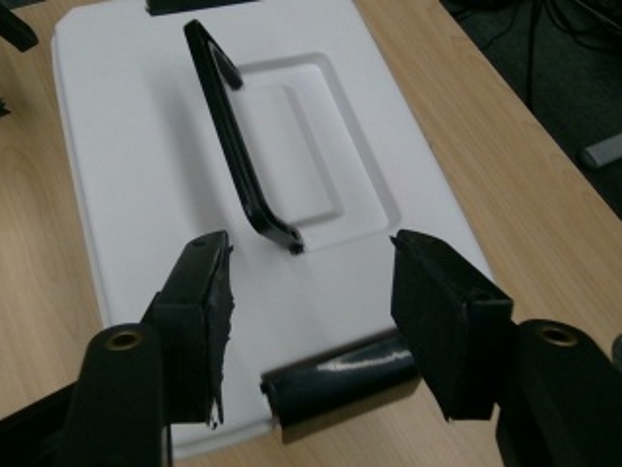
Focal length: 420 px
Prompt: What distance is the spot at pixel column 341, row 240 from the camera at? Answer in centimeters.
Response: 20.6 cm

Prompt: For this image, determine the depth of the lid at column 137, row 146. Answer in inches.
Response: 8.1 in

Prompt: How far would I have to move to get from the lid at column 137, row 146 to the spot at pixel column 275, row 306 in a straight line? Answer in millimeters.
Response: 105 mm

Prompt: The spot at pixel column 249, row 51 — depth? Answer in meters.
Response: 0.234 m

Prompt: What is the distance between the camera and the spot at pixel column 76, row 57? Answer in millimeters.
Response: 215 mm

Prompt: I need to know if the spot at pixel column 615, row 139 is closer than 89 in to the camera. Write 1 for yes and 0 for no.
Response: 1

